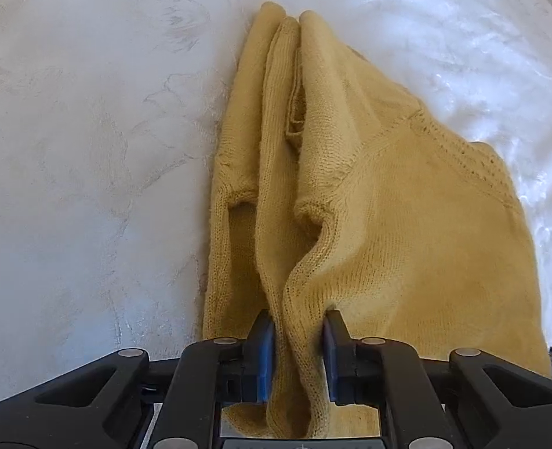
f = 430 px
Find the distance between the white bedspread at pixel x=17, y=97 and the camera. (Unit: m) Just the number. 0.146
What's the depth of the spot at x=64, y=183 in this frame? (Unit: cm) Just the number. 14.7
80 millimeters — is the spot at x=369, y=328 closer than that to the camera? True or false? False.
